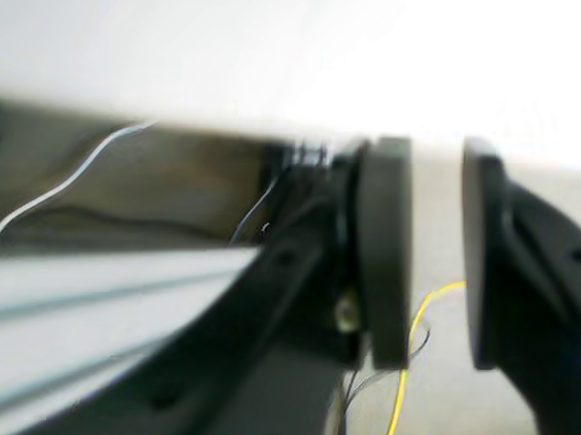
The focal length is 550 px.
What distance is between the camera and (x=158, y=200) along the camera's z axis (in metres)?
0.985

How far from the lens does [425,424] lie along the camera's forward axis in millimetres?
889

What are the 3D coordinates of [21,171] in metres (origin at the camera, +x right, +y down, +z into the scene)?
(-0.417, -0.075, 1.025)

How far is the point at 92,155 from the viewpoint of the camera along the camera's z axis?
100.6 cm

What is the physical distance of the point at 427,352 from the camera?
89.4 centimetres

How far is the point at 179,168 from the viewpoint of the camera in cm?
98.1

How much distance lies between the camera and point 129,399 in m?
0.065

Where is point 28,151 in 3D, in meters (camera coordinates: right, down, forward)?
(-0.407, -0.108, 1.024)

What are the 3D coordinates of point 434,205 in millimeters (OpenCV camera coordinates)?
(243, -19, 901)

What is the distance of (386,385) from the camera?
35.46 inches

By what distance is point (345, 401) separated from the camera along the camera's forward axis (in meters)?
0.911

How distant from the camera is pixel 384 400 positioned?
0.900 meters
